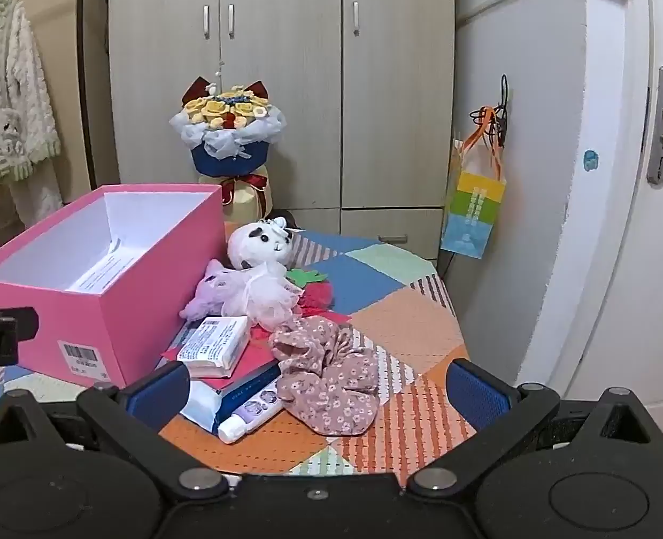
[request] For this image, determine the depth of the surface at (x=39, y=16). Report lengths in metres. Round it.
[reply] around 0.90 metres
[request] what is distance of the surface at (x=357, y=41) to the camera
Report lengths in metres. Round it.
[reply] around 1.03 metres
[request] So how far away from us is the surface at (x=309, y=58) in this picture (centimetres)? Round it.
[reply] around 104 centimetres
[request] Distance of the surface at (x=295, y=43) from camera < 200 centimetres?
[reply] yes
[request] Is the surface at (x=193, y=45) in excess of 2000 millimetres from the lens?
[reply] no
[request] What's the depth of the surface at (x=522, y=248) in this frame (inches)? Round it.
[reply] around 31 inches
